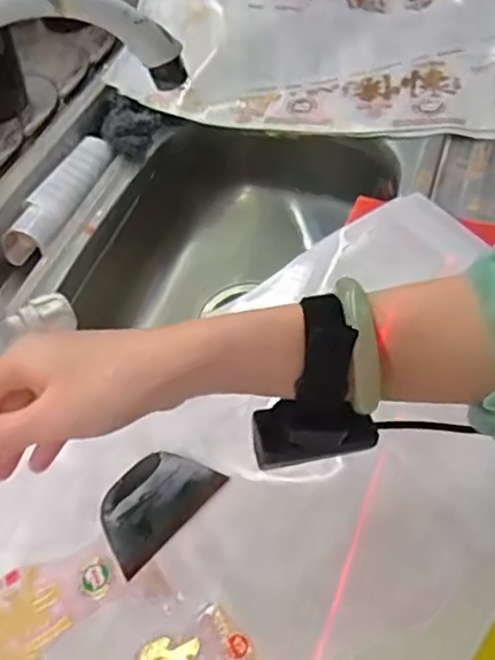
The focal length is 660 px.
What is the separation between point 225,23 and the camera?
78.1 centimetres

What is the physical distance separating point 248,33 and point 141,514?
23.79 inches

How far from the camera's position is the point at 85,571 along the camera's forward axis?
44.4 cm

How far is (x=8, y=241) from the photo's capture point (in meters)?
0.67

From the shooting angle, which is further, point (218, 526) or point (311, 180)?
point (311, 180)

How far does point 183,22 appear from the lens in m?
0.78

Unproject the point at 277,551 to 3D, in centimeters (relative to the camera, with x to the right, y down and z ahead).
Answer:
(1.9, 14.1, 42.1)

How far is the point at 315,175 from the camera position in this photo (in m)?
0.77

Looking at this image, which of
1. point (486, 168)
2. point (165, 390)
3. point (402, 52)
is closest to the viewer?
point (165, 390)

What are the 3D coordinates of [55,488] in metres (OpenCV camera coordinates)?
(-0.138, 0.114, 0.481)

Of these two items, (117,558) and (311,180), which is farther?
(311,180)

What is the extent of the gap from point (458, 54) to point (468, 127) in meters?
0.17

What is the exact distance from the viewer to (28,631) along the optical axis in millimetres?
428

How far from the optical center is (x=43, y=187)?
683mm

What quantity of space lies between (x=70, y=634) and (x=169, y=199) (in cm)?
53.0

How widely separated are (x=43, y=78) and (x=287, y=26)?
313 mm

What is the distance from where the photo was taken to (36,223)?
660 mm

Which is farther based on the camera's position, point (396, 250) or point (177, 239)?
point (177, 239)

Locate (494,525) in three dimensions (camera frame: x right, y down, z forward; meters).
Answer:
(0.158, 0.124, 0.418)

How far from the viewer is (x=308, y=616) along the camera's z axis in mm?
403

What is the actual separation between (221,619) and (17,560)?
15.0 centimetres

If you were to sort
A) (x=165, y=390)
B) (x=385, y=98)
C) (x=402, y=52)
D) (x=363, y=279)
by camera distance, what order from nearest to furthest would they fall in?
(x=165, y=390) < (x=363, y=279) < (x=385, y=98) < (x=402, y=52)

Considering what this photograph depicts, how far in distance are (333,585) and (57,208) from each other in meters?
0.47
